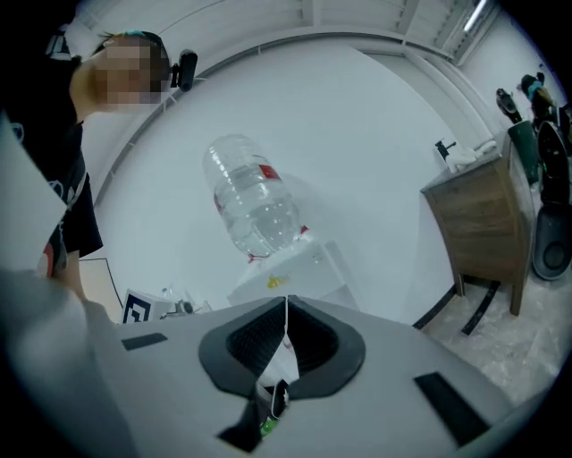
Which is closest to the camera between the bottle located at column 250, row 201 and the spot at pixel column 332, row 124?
the bottle located at column 250, row 201
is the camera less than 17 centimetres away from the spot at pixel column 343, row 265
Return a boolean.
false
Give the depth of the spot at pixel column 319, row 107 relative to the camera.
64.3 centimetres
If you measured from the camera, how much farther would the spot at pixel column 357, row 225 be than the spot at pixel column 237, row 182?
21.9 centimetres
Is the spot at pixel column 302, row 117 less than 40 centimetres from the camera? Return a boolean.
false
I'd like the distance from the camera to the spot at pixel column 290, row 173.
63.5 centimetres
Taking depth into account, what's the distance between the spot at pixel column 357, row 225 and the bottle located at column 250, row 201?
48.1 centimetres
